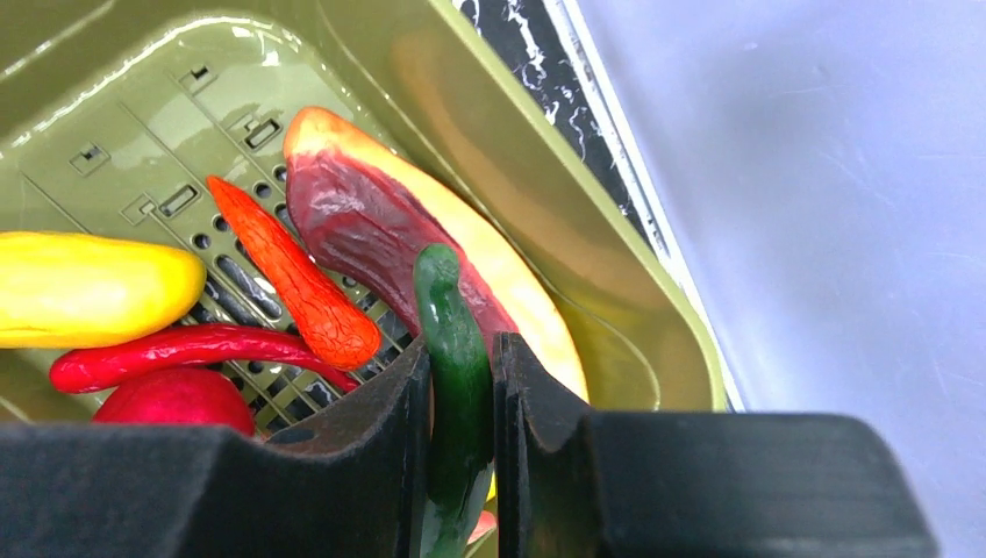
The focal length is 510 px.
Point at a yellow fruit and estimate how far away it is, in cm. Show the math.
Location: (93, 290)
Opposite edges: (102, 237), (102, 345)
Span in pixels = 345 − 237 = 108 px
Actual span ≈ 5.5 cm
Depth = focal length × actual span ÷ span in pixels = 510 × 5.5 ÷ 108 = 26.0 cm
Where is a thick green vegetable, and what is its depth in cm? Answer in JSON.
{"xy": [461, 453], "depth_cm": 12.2}
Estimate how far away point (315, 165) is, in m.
0.29
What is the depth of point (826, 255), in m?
0.33
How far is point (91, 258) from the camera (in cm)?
24.7
